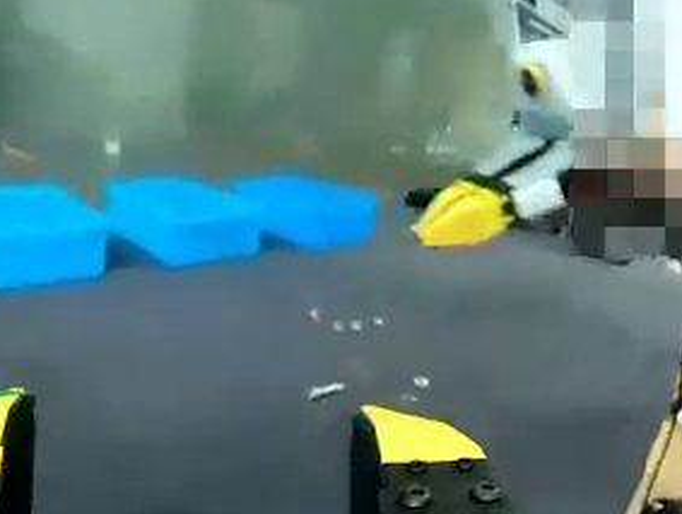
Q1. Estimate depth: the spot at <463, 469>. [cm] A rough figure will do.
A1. roughly 9 cm

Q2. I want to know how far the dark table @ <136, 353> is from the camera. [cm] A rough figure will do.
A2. roughly 31 cm

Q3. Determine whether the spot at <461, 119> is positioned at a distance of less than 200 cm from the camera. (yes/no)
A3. yes

